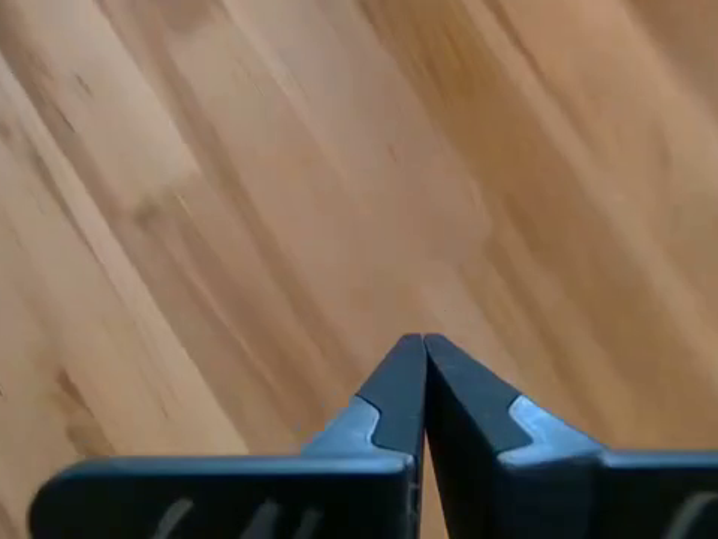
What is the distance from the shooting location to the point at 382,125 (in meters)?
0.191

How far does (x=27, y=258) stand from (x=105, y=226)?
34 mm

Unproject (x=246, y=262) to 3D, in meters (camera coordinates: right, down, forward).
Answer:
(-0.044, -0.003, 0.191)

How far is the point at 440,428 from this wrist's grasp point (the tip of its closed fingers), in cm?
2.7

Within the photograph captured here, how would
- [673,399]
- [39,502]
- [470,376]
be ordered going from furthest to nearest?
[673,399]
[470,376]
[39,502]

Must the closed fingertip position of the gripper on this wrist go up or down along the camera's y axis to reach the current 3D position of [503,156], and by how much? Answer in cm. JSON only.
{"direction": "up", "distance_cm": 6.3}

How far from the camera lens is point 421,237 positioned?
0.615 ft

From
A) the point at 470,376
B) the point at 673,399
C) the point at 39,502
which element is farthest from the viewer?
the point at 673,399

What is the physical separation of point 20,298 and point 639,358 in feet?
0.795

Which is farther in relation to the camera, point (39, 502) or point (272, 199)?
point (272, 199)

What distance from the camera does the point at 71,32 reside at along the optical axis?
201 mm

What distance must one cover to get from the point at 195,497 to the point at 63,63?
22.1 cm

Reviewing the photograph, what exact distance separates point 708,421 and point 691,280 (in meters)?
0.054

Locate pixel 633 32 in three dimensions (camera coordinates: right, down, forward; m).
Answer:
(0.109, -0.094, 0.186)

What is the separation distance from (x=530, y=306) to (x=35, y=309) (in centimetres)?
19.4

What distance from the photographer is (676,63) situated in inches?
7.26

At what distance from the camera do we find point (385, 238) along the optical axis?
188 mm

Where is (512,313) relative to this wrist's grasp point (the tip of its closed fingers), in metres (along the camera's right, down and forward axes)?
(0.043, -0.001, 0.075)

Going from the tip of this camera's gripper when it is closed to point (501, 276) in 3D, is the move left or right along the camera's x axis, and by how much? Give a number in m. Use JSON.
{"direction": "right", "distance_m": 0.039}

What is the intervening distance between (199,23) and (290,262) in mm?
104

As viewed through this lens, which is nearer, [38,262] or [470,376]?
[470,376]

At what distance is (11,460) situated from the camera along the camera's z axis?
0.633 feet

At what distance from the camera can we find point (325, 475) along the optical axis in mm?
35

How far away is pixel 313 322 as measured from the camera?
18.8 cm

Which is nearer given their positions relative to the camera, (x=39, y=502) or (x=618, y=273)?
(x=39, y=502)

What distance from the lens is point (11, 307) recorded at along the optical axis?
0.644 ft

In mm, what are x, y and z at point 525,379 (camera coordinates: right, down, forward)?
(64, 42, 182)
